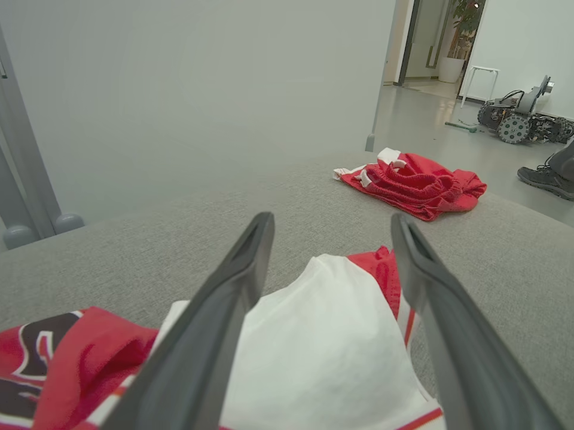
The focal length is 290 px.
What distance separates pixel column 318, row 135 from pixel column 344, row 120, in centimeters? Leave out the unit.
12.6
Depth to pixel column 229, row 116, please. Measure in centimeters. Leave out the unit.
66.8
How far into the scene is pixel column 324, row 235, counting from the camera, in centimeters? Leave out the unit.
29.6
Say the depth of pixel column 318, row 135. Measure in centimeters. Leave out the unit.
89.2
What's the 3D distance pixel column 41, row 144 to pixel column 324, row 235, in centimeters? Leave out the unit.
47.5
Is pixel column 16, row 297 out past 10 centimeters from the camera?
yes
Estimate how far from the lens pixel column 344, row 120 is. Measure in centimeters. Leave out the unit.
94.1
